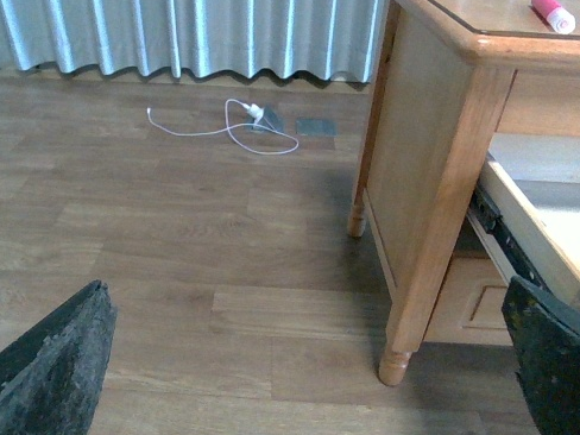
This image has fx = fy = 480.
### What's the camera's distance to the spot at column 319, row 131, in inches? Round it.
56 inches.

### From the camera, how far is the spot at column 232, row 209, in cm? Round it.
105 centimetres.

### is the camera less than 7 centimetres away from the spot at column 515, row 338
Nope.

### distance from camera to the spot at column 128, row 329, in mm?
757 millimetres.

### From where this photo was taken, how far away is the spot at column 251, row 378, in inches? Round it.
28 inches.

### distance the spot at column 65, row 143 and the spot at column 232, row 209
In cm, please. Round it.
54 centimetres.

